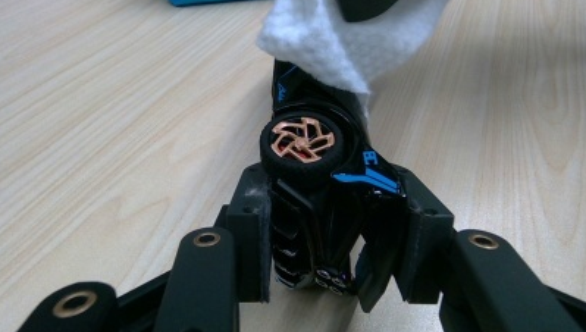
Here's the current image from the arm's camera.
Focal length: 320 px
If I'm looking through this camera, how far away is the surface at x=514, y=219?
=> about 141 mm
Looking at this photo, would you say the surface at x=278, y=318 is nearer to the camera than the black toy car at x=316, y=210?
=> nope
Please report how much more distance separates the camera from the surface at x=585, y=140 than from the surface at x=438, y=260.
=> about 105 mm
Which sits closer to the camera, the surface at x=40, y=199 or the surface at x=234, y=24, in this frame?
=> the surface at x=40, y=199
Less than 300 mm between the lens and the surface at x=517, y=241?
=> yep
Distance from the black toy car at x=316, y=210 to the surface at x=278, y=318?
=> about 65 mm
